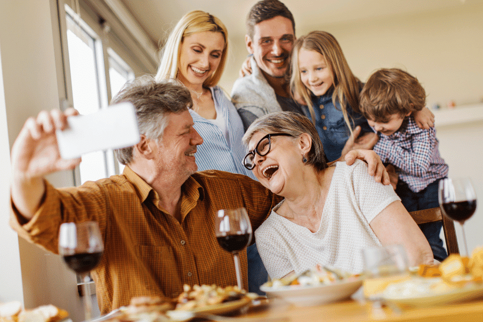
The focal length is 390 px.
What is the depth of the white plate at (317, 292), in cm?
82.9
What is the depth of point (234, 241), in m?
1.005
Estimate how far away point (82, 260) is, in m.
0.863
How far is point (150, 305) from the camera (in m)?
0.798
